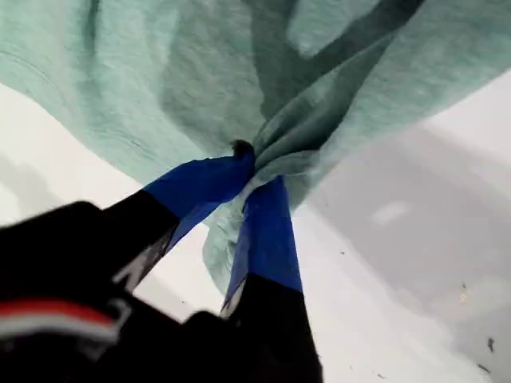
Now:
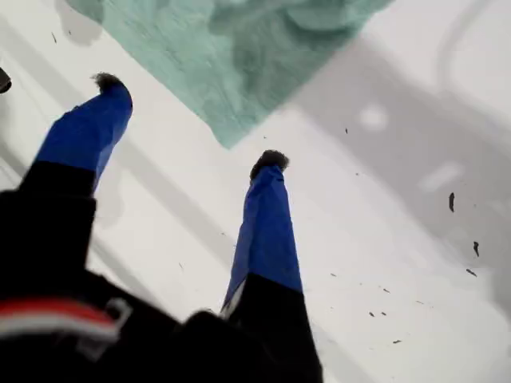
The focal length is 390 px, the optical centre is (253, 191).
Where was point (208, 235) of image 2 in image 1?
[168, 299]
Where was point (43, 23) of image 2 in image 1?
out of view
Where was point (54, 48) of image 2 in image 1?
out of view
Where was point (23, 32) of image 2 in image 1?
out of view
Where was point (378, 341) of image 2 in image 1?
out of view
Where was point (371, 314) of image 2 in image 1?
out of view
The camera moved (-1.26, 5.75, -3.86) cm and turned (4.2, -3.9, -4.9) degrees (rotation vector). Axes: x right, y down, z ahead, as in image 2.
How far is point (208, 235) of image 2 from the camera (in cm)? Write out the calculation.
Same point in image 1: (168, 299)
Lens distortion: small
Corrected for the turn = (168, 299) rotated by (-4.2, 3.9, 4.9) degrees = (184, 322)
Parallax in y = 322 - 235 = 87 px
Pixels from centre = 322 - 191 = 131 px
Depth = (focal length × move down - pixels from centre × move ahead) / parallax = (390 × 5.75 - 131 × (-3.86)) / 87 = (2242.5 - (-505.66)) / 87 = 2748.16 / 87 = 31.6 cm
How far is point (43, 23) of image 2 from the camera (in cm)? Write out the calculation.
Same point in image 1: out of view, so can't triangulate
Estimated depth ≈ 29.6 cm
